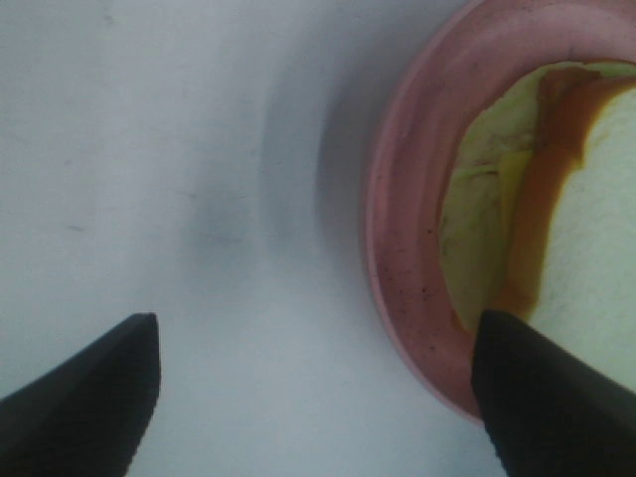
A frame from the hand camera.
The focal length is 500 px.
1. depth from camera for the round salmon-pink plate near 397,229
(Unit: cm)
21.6
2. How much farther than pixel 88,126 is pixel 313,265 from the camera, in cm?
3.4
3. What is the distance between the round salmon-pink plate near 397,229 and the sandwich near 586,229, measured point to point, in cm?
7.2
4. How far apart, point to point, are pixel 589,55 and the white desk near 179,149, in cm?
18.2
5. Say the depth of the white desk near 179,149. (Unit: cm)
19.4
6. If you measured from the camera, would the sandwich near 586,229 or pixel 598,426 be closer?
pixel 598,426
